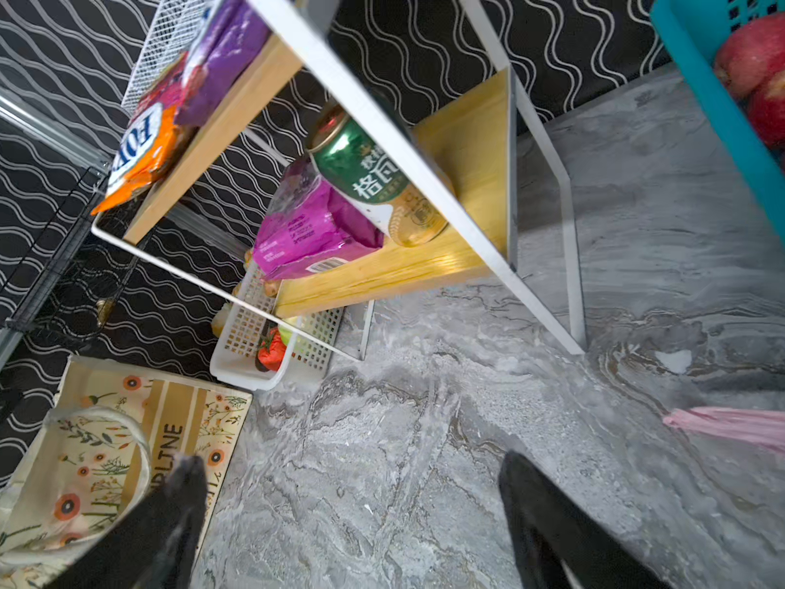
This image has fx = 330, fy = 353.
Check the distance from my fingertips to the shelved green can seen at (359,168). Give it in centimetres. 17.2 cm away.
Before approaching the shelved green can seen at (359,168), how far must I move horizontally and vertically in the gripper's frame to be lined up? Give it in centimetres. It's 0.6 cm right and 5.5 cm up.
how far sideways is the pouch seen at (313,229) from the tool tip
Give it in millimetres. Best guess: 33 mm left.
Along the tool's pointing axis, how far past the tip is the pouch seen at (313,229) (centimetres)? Roughly 21.9 cm.
